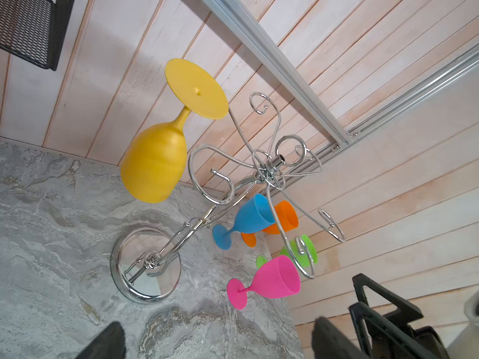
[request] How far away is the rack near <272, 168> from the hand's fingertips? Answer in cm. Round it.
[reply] 20 cm
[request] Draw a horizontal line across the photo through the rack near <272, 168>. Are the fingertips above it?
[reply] no
